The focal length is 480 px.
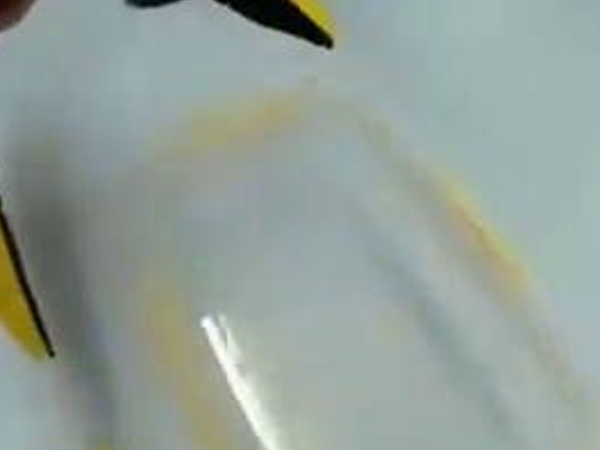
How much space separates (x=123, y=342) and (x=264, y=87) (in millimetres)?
192

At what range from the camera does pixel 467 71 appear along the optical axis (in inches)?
13.60

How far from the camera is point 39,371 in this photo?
194mm

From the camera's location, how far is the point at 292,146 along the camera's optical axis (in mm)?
283

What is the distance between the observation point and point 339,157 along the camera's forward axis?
10.97 inches

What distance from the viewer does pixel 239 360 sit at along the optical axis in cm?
20.3

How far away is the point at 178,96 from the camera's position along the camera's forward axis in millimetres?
310

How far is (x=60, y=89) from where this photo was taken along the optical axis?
31.7cm

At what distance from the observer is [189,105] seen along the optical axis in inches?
12.00

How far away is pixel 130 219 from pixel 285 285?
9.2 centimetres

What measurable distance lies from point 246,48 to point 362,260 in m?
0.202

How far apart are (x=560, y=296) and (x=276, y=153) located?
178mm

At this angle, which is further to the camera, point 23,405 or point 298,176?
point 298,176

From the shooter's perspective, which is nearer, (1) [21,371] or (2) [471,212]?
(1) [21,371]

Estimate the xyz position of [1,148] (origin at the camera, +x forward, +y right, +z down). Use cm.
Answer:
(28.0, -20.6, -5.1)

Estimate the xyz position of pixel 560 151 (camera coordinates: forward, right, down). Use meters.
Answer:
(0.296, 0.178, -0.053)

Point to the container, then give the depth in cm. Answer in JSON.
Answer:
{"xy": [373, 355], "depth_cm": 20.5}

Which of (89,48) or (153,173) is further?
(89,48)
